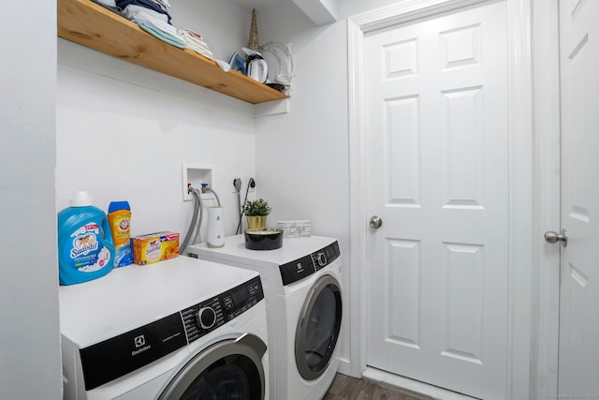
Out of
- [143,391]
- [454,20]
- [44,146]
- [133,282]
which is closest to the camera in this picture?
[44,146]

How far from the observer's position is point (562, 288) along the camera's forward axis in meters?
1.25

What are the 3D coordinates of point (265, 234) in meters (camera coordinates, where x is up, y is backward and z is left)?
(-0.17, -1.40, 0.17)

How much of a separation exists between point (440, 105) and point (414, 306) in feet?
3.78

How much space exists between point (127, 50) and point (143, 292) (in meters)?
1.00

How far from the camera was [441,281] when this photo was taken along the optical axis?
1592 millimetres

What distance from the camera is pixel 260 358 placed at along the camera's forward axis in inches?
37.8

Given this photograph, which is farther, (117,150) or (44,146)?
(117,150)

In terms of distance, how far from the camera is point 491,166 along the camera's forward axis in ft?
4.77

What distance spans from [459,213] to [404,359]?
3.04 ft

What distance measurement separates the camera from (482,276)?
150 centimetres

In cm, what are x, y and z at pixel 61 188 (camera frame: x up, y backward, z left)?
(4, -110, 92)

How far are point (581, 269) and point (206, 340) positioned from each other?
1.31 meters

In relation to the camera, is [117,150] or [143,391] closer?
[143,391]

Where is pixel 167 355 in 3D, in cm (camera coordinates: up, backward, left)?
(-39, -70, 33)

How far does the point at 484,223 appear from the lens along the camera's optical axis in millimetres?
1481

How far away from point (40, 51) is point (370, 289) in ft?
5.80

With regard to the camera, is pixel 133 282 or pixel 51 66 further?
pixel 133 282

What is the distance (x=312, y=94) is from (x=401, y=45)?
22.9 inches

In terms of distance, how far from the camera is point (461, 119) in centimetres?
151

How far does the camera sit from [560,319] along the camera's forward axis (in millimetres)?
1290

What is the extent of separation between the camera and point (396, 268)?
1695mm

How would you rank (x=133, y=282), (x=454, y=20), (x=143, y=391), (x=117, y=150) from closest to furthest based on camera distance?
(x=143, y=391), (x=133, y=282), (x=117, y=150), (x=454, y=20)
